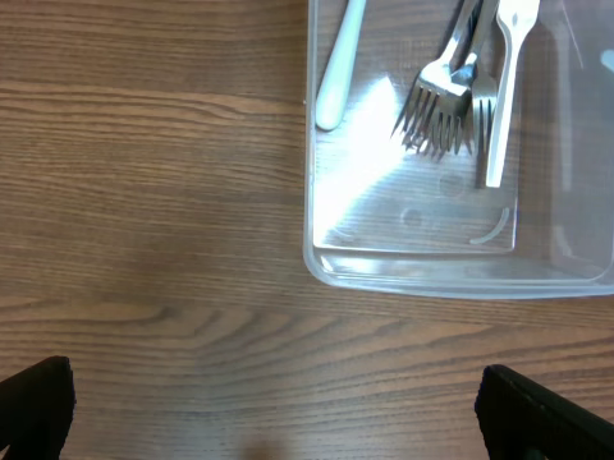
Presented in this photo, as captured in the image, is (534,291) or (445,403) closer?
(534,291)

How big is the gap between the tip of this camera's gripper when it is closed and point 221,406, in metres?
0.245

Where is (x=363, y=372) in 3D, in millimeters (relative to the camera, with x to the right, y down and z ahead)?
(43, 109, 321)

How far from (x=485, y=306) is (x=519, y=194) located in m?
0.089

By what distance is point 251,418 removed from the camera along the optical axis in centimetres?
31.3

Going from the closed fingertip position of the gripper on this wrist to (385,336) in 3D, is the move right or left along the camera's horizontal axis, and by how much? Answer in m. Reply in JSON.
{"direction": "right", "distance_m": 0.067}

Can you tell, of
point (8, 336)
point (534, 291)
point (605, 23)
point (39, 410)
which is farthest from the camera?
point (605, 23)

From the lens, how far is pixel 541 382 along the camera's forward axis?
0.335 m

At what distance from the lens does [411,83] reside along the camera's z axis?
0.319 m

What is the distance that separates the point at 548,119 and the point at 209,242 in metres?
0.275

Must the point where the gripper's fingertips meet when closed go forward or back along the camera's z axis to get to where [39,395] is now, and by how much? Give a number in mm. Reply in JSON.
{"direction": "back", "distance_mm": 17}

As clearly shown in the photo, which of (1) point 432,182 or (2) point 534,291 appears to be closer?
(2) point 534,291

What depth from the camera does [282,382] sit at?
315 mm

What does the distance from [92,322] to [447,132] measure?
0.303 metres

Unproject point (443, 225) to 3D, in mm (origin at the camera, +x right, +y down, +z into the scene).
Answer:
(103, -3, 324)

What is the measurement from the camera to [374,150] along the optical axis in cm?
31.7

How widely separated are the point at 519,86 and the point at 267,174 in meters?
0.204

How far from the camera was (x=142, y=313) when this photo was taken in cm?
30.3

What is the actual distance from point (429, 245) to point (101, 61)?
28.1 cm

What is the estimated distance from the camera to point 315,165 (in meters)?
0.314

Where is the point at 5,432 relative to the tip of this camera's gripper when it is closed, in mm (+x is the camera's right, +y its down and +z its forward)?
(-45, 2, -26)

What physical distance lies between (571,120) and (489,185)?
88 mm

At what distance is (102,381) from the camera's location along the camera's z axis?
0.988 feet

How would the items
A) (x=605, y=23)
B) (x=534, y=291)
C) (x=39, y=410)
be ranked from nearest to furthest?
(x=39, y=410) < (x=534, y=291) < (x=605, y=23)

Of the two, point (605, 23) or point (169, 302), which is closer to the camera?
point (169, 302)

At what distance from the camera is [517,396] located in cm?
8.3

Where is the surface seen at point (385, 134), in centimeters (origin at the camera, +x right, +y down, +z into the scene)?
(5.9, -7.2, 31.8)
